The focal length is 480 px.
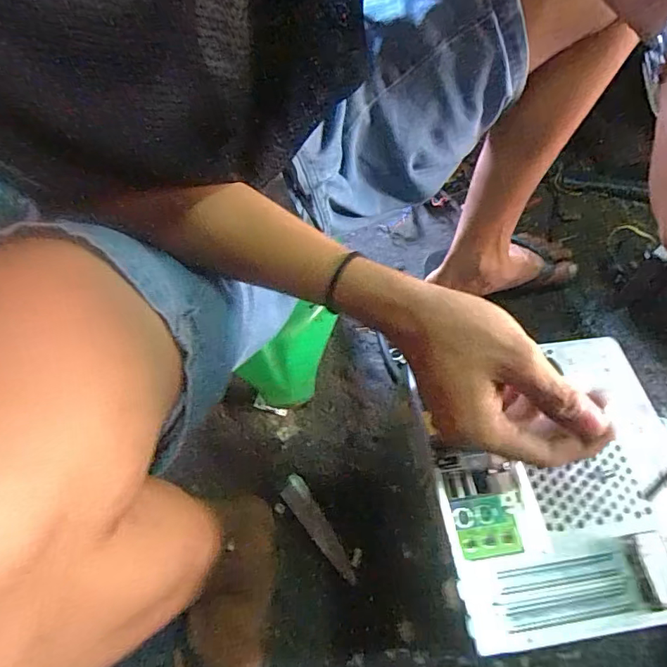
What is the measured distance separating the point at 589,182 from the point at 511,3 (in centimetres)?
48.8

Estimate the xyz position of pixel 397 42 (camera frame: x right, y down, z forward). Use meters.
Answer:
(0.059, -0.268, 0.445)

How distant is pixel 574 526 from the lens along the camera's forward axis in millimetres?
316

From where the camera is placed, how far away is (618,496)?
0.33 metres

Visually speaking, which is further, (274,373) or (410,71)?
(274,373)

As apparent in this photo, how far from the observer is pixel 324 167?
43.9cm

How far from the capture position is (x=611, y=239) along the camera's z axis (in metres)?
0.78

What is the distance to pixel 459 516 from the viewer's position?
1.049ft

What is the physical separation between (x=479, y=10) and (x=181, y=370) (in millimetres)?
396

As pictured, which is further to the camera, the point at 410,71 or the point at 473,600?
the point at 410,71

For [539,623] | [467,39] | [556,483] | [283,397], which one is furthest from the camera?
[283,397]

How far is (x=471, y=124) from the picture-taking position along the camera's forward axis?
48.6 centimetres

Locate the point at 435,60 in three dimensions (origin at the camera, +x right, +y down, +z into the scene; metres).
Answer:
(0.094, -0.251, 0.446)

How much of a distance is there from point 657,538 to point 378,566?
1.085 ft

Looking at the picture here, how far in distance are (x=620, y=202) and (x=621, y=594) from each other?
2.222 feet

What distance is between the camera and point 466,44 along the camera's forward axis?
0.44 metres

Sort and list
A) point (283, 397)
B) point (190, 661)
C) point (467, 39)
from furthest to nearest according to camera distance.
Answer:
point (283, 397) → point (190, 661) → point (467, 39)

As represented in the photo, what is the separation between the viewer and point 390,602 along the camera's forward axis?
0.55m

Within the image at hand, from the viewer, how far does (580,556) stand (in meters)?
0.31

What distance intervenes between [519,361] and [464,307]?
4.1 cm

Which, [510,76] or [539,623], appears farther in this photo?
[510,76]

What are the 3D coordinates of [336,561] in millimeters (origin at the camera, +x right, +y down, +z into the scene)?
(4, 267, 567)

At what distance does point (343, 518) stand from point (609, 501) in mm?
336
